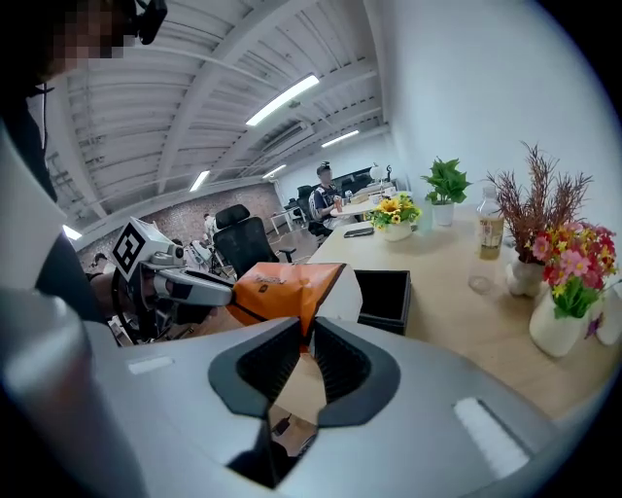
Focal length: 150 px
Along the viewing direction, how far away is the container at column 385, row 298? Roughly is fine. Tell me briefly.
Approximately 0.3 m.
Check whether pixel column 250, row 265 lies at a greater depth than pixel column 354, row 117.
No
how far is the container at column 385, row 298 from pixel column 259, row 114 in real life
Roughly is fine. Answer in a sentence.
I get 2.6 m.
